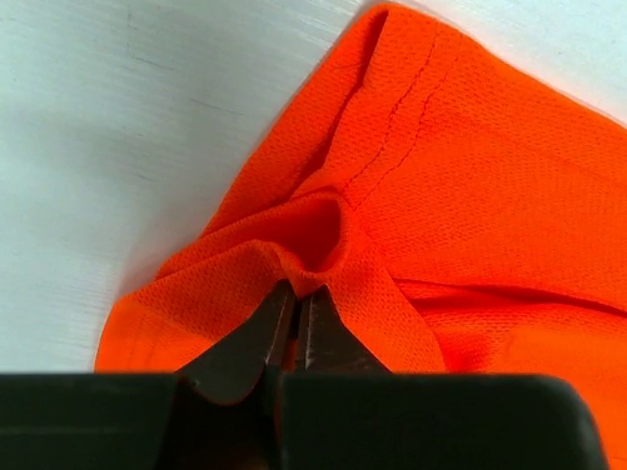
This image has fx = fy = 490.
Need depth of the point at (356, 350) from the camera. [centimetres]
Somewhere near 9.1 cm.
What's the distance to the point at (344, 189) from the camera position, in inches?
It's 5.4 in away.
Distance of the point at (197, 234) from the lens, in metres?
It's 0.154 m away.
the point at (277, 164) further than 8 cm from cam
yes
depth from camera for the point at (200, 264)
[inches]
Around 5.7 in.
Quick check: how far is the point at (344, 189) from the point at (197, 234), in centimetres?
Straight line: 4.9 cm.
